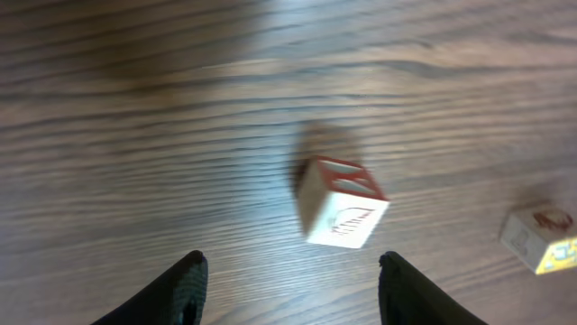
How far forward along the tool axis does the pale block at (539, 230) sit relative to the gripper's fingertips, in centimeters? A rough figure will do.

Still 7 centimeters.

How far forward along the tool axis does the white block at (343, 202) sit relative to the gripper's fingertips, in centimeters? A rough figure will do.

Still 3 centimeters.

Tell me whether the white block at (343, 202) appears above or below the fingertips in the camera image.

In the camera image, the white block at (343, 202) is above the fingertips.

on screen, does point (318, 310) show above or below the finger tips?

In the photo, point (318, 310) is below the finger tips.

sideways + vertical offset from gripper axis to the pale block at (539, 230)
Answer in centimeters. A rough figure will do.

To center the pale block at (539, 230) on the tool axis, the gripper moves 16 centimeters to the right and 4 centimeters down.

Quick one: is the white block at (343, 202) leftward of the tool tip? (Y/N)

N

